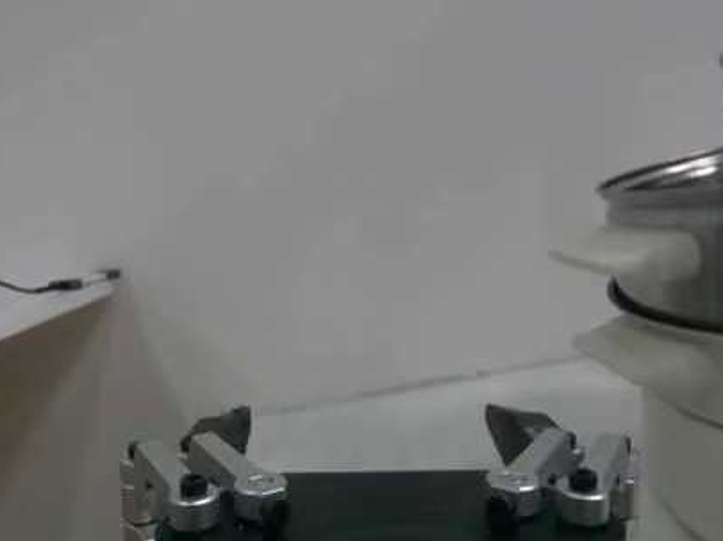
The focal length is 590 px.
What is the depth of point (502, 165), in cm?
65.6
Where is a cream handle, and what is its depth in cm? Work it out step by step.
Position in the image: (657, 256)
Edge pixels: (554, 249), (700, 258)
Size in pixels = √((700 − 554)² + (258 − 249)²) = 146 px
Real size ≈ 7.8 cm
Depth = focal length × real size ÷ size in pixels = 590 × 7.8 ÷ 146 = 31.5 cm
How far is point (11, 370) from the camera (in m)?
0.754
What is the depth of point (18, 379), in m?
0.756
